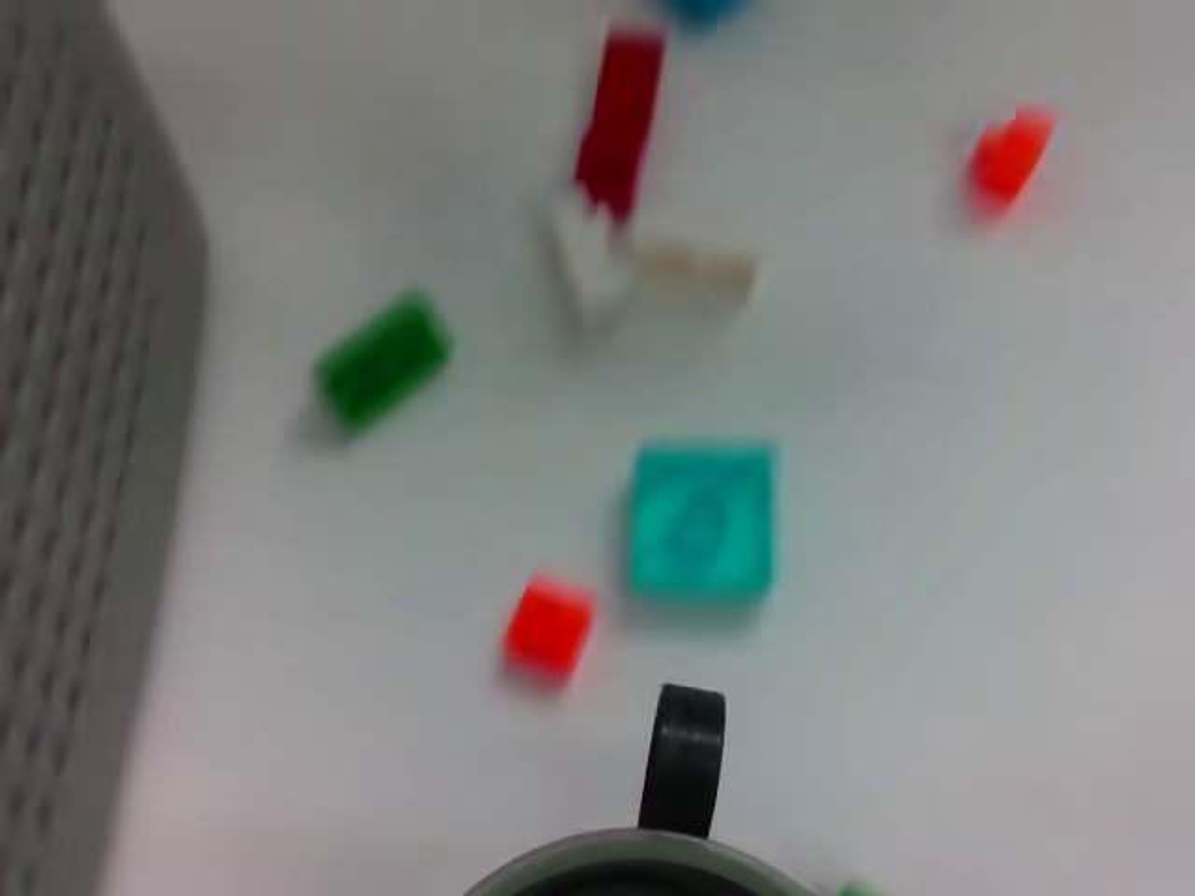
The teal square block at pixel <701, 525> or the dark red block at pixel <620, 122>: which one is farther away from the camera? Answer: The dark red block is more distant.
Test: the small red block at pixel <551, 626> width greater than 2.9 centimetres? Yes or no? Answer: no
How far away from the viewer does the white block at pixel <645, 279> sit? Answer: About 29.5 centimetres.
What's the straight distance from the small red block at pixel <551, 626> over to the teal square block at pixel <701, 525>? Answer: 4.2 centimetres or so.
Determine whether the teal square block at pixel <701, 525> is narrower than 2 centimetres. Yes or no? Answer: no
